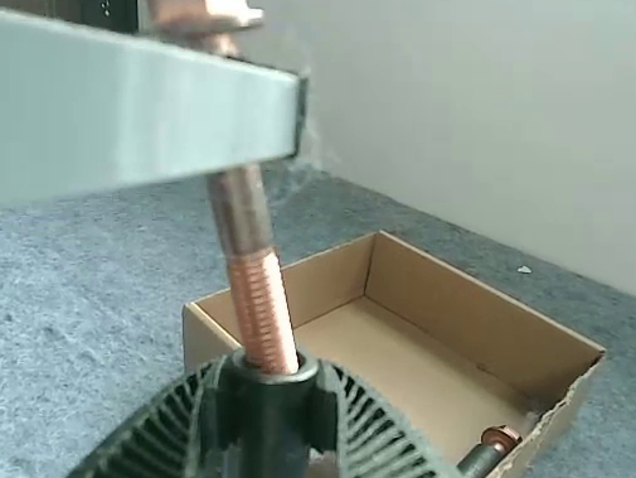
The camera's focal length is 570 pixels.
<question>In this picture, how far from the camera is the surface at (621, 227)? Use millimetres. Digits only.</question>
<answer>432</answer>
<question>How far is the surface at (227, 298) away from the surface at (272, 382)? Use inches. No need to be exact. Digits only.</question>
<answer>8</answer>
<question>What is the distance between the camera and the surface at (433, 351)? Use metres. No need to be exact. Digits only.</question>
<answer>0.35</answer>
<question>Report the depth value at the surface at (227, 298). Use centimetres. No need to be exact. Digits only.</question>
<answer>30</answer>
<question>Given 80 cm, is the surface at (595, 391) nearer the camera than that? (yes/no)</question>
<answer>Yes.</answer>
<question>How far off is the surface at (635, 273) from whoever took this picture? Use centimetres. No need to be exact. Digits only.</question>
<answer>44</answer>
